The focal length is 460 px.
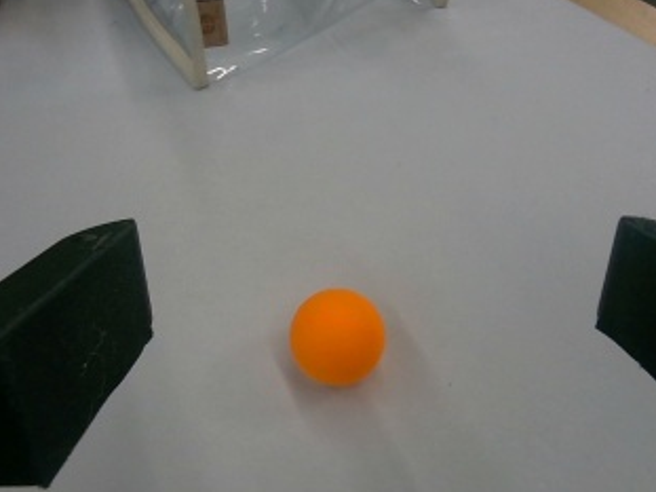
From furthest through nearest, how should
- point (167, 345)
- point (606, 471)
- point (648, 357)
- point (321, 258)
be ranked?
point (321, 258) → point (167, 345) → point (606, 471) → point (648, 357)

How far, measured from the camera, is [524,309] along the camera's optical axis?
22.1 cm

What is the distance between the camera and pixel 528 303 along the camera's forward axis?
223mm

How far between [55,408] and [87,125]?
11.43 inches

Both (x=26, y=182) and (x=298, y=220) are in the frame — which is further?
(x=26, y=182)

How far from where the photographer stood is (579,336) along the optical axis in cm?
21.2

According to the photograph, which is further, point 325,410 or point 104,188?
point 104,188

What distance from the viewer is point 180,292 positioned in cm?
23.0

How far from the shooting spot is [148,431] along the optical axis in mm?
191

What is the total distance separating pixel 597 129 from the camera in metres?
0.30

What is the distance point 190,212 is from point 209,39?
0.13 meters

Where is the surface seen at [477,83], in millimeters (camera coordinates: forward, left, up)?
(329, -109, 118)

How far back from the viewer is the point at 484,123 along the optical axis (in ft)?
0.99

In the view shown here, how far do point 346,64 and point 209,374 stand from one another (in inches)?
9.73

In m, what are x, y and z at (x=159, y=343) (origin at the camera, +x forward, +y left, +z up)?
(0.214, 0.078, -0.045)

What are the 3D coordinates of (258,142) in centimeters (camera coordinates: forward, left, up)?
(29.4, 4.4, 6.6)

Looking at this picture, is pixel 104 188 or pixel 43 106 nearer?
pixel 104 188

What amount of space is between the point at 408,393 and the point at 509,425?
0.04m

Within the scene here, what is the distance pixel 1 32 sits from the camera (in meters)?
0.38

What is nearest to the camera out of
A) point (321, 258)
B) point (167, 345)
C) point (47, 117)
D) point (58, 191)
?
point (167, 345)

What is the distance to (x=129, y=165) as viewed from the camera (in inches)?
11.13

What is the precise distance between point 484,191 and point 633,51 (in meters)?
0.21

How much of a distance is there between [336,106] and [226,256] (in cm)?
13.7
